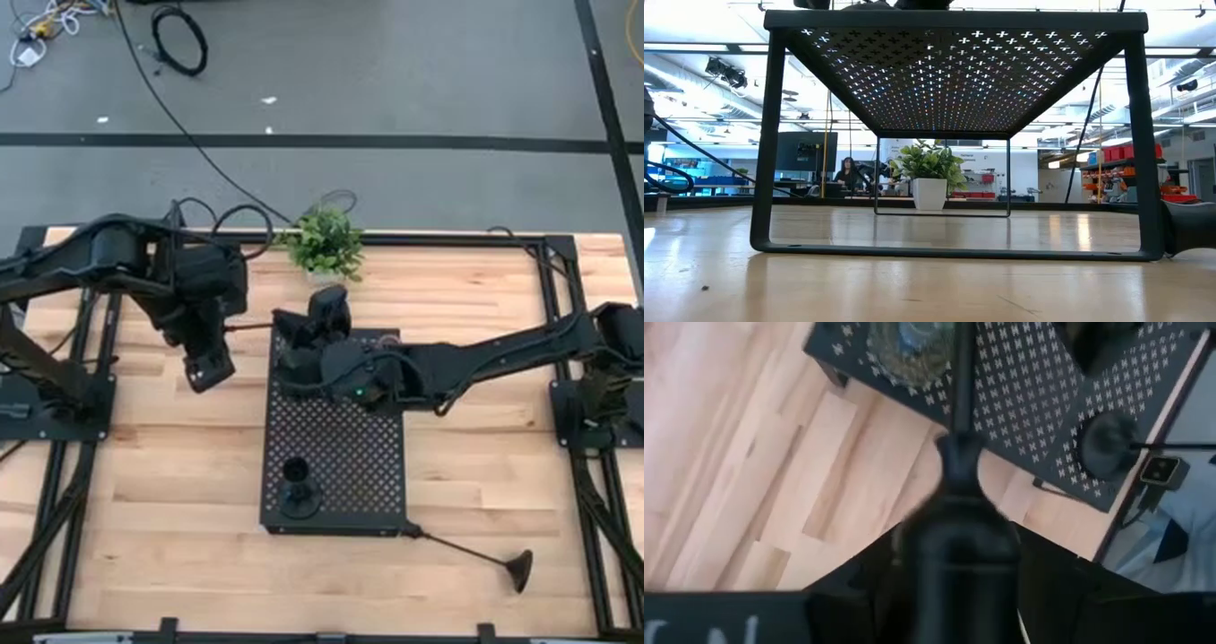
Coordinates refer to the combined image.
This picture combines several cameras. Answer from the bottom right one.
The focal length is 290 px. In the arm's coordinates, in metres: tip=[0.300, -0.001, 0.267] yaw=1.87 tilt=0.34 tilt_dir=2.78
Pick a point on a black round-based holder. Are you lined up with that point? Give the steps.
Black round-based holder: at (1104, 443)
Going straight down, the gripper lands at: (959, 536)
Gap right in the picture ≈ 0.182 m
Gap up in the picture ≈ 0.045 m
Picture right, in the arm's axes = (cos(yaw), sin(yaw)) = (cos(1.87), sin(1.87)) = (-0.295, 0.956)
Picture up, in the arm's axes = (-sin(yaw), cos(yaw)) = (-0.956, -0.295)
Move = gap right × picture right + gap up × picture up = 0.182 × (-0.295, 0.956) + 0.045 × (-0.956, -0.295) = (-0.097, 0.161) m
Goal = tip + move = (0.300, -0.001) + (-0.097, 0.161) = (0.203, 0.160) m
Length of the move = √((-0.097)² + 0.161²) = 0.188 m
Lined up (within 0.02 m)? 0.188 ≥ 0.02, so no
